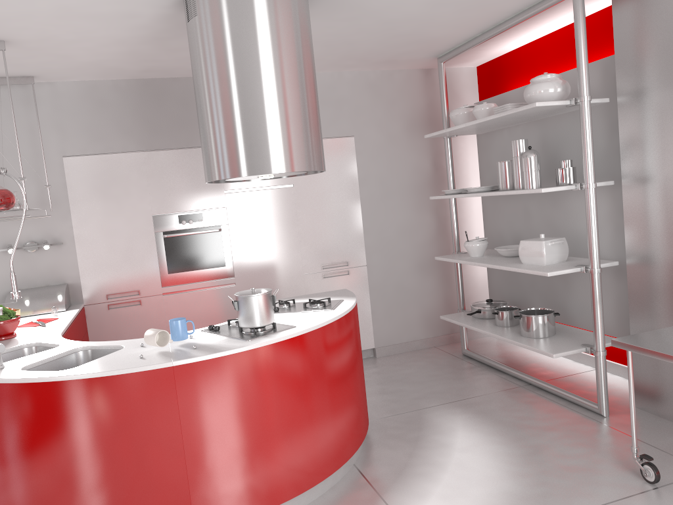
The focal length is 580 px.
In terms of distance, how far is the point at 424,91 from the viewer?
5.40 meters

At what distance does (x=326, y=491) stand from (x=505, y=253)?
2.26 meters

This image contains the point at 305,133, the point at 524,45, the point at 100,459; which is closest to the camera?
the point at 100,459

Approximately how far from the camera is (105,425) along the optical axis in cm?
247

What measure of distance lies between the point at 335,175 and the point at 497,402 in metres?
2.36

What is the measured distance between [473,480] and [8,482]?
2.19 metres

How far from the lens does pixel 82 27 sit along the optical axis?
3.29m

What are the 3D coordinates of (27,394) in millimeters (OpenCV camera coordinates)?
(-1316, 606, 2481)

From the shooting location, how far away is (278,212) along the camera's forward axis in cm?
504

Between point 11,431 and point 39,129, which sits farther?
point 39,129

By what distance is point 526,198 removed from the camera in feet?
15.0

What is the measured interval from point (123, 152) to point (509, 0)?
9.96ft

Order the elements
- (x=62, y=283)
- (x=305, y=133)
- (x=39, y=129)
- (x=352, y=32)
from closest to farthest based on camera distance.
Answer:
(x=305, y=133) → (x=352, y=32) → (x=39, y=129) → (x=62, y=283)

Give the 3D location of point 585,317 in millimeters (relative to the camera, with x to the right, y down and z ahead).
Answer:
(1756, 457, 4114)

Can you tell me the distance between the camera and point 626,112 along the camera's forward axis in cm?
346

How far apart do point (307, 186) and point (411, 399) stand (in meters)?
2.03

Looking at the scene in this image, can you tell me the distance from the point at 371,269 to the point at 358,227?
40 cm

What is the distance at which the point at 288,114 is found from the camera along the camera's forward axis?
9.34 feet

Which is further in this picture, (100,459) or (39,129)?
(39,129)

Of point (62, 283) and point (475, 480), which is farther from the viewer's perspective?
point (62, 283)

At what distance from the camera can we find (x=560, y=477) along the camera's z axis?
2929mm

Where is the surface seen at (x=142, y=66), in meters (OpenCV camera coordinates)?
(-1.41, -1.36, 4.26)

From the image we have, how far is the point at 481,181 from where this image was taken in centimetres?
517
